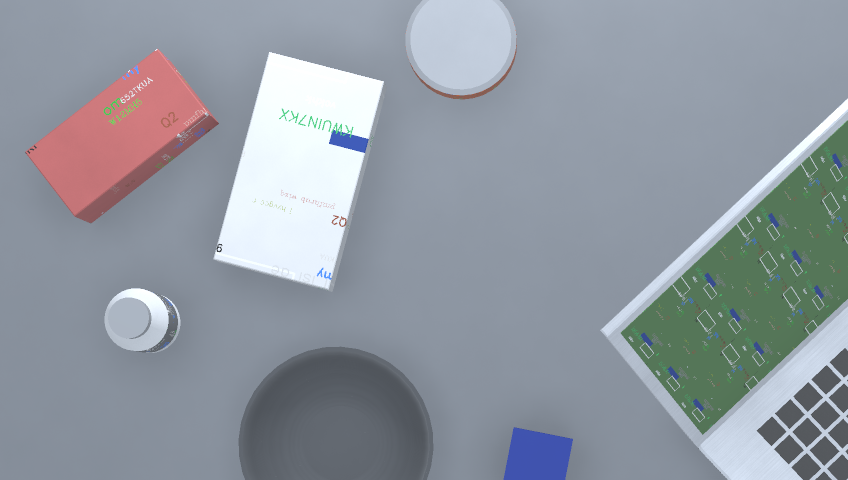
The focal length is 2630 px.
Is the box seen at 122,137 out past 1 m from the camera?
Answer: yes
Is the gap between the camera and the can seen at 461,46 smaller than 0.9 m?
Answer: no
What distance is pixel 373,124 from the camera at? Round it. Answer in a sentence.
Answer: Its depth is about 2.0 m.
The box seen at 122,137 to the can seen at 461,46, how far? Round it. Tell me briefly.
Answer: Roughly 0.3 m in a straight line.
